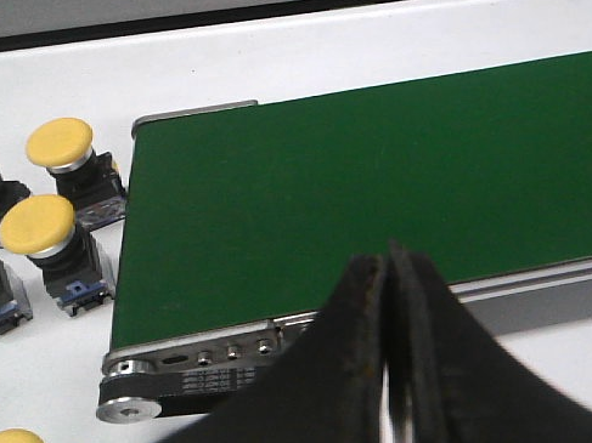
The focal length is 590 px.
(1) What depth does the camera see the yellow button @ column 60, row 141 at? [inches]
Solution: About 14.2 inches.
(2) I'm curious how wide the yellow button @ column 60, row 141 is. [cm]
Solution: Just about 3.7 centimeters.
